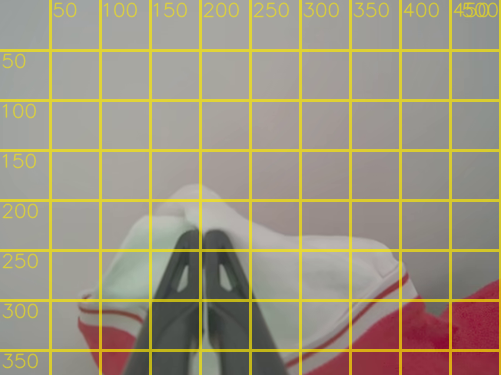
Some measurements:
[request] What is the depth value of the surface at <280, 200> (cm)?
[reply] 26.8 centimeters.
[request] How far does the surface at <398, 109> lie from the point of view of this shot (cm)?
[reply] 26.5 centimeters.
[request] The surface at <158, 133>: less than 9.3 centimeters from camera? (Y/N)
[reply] N.
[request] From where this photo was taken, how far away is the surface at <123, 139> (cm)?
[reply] 21.2 centimeters.
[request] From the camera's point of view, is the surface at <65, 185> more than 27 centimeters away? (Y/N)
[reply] N.
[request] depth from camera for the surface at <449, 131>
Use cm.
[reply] 28.9 centimeters.
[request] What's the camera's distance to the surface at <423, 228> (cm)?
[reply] 33.0 centimeters.
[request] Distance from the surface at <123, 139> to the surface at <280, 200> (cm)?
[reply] 11.6 centimeters.
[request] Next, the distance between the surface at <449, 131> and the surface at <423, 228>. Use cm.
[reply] 8.7 centimeters.
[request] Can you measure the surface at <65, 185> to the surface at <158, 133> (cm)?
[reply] 6.3 centimeters.
